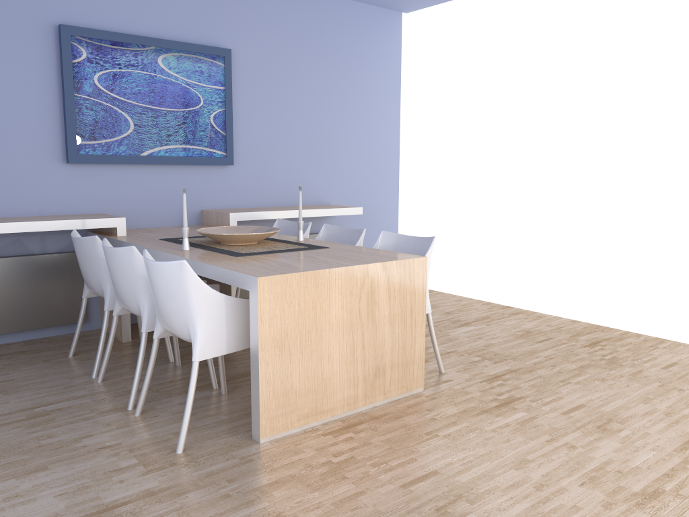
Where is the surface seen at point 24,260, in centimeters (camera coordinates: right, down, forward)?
(-211, 1, 393)

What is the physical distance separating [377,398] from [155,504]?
1213mm

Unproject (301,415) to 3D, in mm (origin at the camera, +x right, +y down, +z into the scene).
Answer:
(-191, 698, 2661)

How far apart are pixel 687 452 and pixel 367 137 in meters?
4.01

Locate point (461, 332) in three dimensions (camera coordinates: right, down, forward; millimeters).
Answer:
(847, 537, 4307)

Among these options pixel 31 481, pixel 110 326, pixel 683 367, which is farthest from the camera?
pixel 110 326

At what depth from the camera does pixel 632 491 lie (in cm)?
218

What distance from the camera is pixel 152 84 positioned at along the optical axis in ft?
14.2

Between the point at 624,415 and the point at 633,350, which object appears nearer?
the point at 624,415

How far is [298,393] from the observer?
104 inches

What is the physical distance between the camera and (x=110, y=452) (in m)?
2.46

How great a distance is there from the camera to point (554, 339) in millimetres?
4148

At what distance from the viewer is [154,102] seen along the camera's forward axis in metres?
4.36

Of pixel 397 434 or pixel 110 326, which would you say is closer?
pixel 397 434

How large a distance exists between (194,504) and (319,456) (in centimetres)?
55

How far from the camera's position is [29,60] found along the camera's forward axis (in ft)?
12.7

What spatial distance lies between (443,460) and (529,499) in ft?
1.28

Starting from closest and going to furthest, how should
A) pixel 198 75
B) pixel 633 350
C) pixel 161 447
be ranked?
pixel 161 447, pixel 633 350, pixel 198 75

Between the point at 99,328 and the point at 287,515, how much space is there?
2867mm

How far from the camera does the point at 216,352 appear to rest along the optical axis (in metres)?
2.53

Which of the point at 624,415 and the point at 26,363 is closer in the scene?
the point at 624,415

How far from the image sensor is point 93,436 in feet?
8.52

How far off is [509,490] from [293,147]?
372 cm
